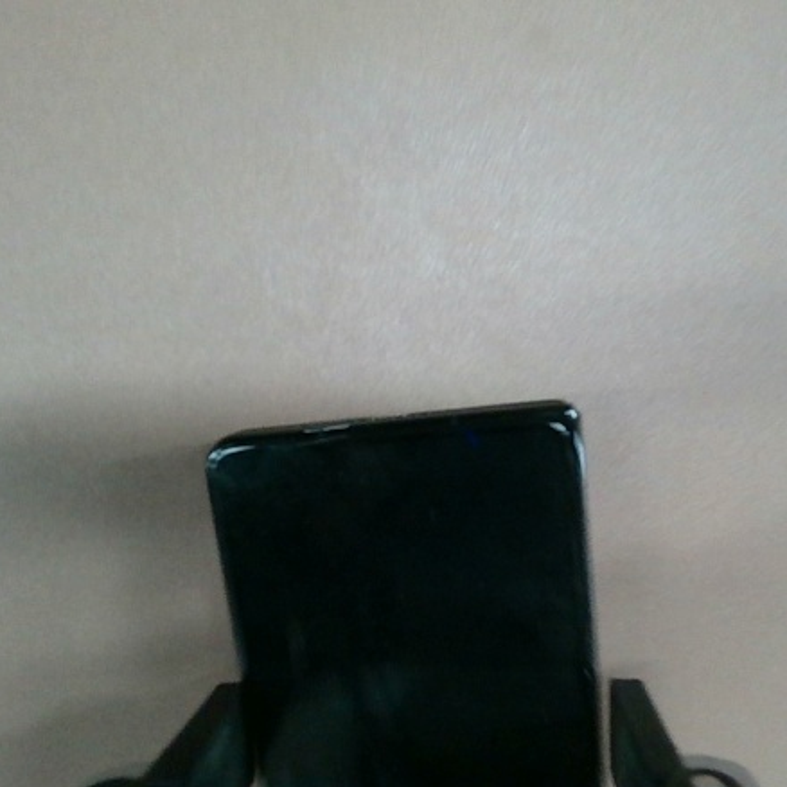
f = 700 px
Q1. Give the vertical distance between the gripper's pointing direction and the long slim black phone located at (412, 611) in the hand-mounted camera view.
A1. 3.1cm up

